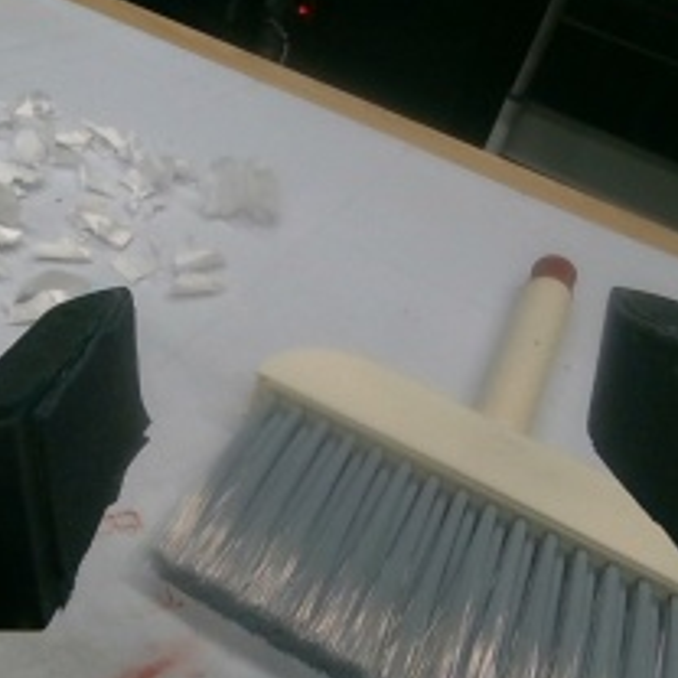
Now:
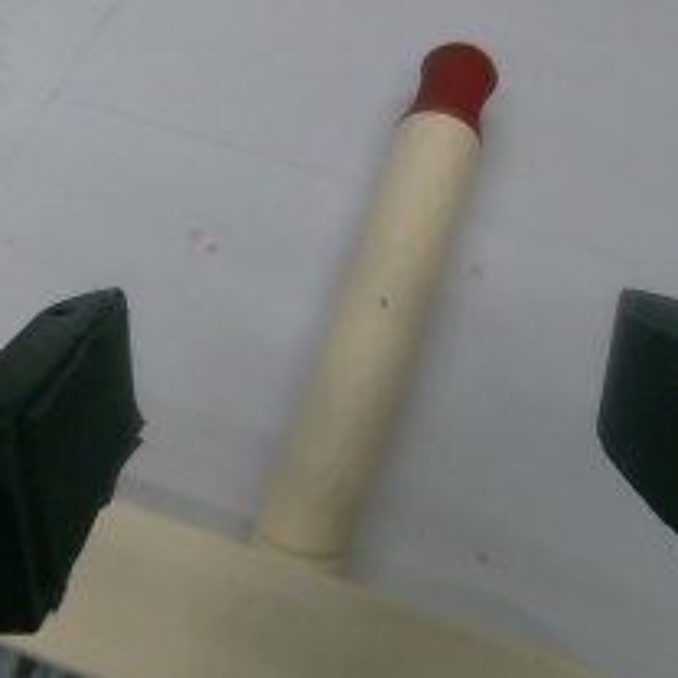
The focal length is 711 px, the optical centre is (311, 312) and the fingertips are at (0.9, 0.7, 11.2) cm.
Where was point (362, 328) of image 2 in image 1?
[522, 357]
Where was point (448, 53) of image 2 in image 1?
[552, 258]
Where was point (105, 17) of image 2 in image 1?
[346, 204]
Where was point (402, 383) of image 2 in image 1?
[542, 391]
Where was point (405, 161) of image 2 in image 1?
[537, 294]
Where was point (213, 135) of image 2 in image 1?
[411, 269]
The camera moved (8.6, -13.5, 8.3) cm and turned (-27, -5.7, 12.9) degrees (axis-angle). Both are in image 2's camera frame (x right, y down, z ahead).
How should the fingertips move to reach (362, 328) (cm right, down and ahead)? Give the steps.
Same point in image 1: (522, 357)
Lens distortion: small
Corrected for the turn = (522, 357) rotated by (27, 5.7, -12.9) degrees = (594, -65)
Parallax in y = -65 - 328 = -393 px
Pixels from centre = -65 - 312 = -377 px
Depth = (focal length * move down - pixels from centre * move ahead) / parallax = (711 * (-13.5) - (-377) * 8.3) / (-393) = (-9598.5 - (-3129.1)) / (-393) = -6469.4 / (-393) = 16.5 cm
Right of the camera = (x - centre x) * depth / focal length = (362 - 311) * 16.5 / 711 = 1.2 cm
Down from the camera = (y - centre y) * depth / focal length = (328 - 312) * 16.5 / 711 = 0.4 cm
From the fingertips = (right, down, depth) - fingertips = (1.2, 0.4, 16.5) - (0.9, 0.7, 11.2) = (0.3, -0.3, 5.3) cm
If I closed now, would that point be between the fingertips? no
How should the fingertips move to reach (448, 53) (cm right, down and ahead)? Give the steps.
Same point in image 1: (552, 258)
Lens distortion: small
Corrected for the turn = (552, 258) rotated by (27, 5.7, -12.9) degrees = (624, -211)
Parallax in y = -211 - 53 = -264 px
Pixels from centre = -211 - 312 = -523 px
Depth = (focal length * move down - pixels from centre * move ahead) / parallax = (711 * (-13.5) - (-523) * 8.3) / (-264) = (-9598.5 - (-4340.9)) / (-264) = -5257.6 / (-264) = 19.9 cm
Right of the camera = (x - centre x) * depth / focal length = (448 - 311) * 19.9 / 711 = 3.8 cm
Down from the camera = (y - centre y) * depth / focal length = (53 - 312) * 19.9 / 711 = -7.2 cm
From the fingertips = (right, down, depth) - fingertips = (3.8, -7.2, 19.9) - (0.9, 0.7, 11.2) = (2.9, -7.9, 8.7) cm
If I closed now, would that point be between the fingertips? no
